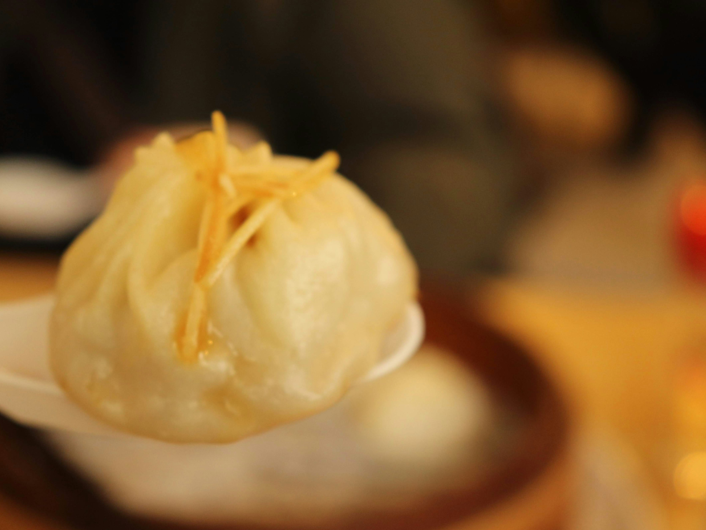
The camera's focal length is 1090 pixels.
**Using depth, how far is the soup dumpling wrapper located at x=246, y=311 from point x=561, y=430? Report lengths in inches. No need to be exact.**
3 in.

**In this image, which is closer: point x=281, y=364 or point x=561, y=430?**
Point x=281, y=364.

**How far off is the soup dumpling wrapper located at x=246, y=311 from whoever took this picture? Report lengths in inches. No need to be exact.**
6 in.

